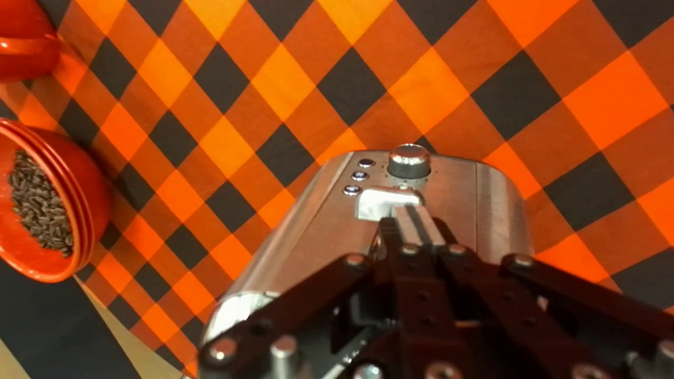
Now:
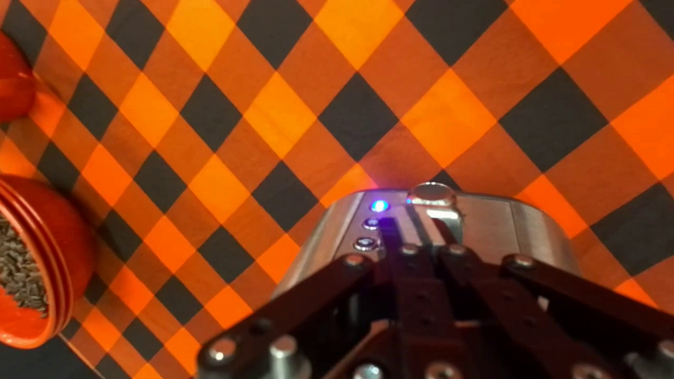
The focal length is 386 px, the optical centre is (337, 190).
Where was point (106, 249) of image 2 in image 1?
[121, 199]
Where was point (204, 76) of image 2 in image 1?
[216, 44]
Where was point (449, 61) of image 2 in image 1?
[431, 40]
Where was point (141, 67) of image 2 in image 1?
[159, 34]
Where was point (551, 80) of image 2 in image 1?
[515, 61]
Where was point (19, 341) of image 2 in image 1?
[43, 276]
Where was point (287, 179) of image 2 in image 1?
[288, 140]
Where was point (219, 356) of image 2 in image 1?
on the gripper
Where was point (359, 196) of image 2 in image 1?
[350, 155]
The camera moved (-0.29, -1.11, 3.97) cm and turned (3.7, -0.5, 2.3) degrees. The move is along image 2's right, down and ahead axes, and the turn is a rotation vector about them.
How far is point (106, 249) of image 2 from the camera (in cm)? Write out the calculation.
Same point in image 1: (121, 199)
Lens distortion: small
Corrected for the turn = (121, 199) rotated by (-3.7, 0.5, -2.3) degrees = (126, 233)
Parallax in x = 126 − 106 = 20 px
Pixels from centre = 126 − 337 = -211 px
Depth = (focal length × move right − pixels from centre × move ahead) / parallax = (386 × (-0.29) − (-211) × 3.97) / 20 = (-111.94 − (-837.67)) / 20 = 725.73 / 20 = 36.3 cm
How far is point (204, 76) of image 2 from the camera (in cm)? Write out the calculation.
Same point in image 1: (216, 44)
Lens distortion: small
Corrected for the turn = (216, 44) rotated by (-3.7, 0.5, -2.3) degrees = (217, 77)
Parallax in x = 217 − 204 = 13 px
Pixels from centre = 217 − 337 = -120 px
Depth = (focal length × move right − pixels from centre × move ahead) / parallax = (386 × (-0.29) − (-120) × 3.97) / 13 = (-111.94 − (-476.4)) / 13 = 364.46 / 13 = 28.0 cm
